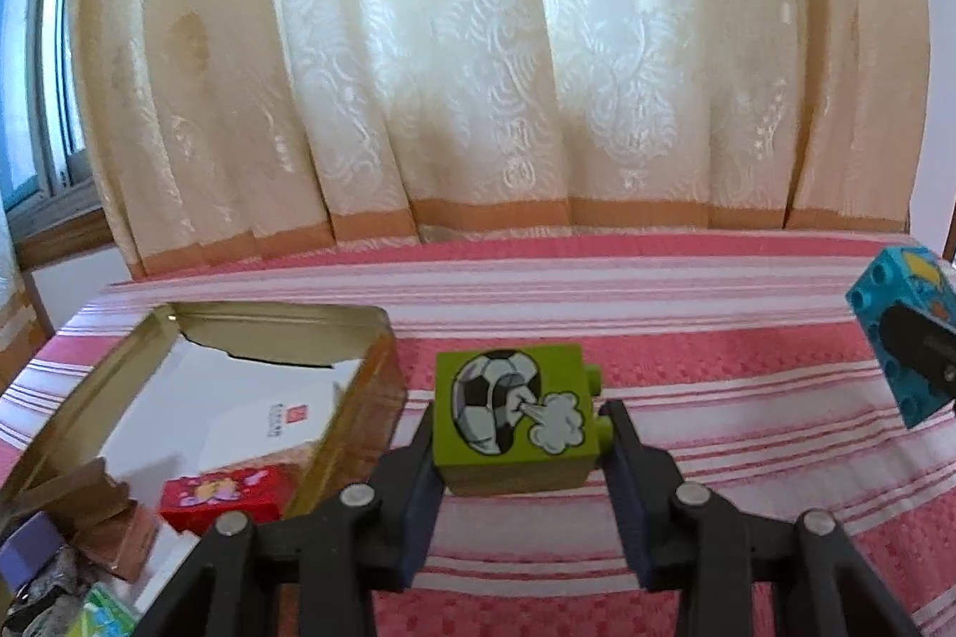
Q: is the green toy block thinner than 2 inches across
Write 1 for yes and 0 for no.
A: 1
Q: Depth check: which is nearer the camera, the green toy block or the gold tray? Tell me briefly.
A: The green toy block.
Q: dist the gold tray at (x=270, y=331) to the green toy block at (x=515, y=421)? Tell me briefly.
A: Just about 8.5 inches.
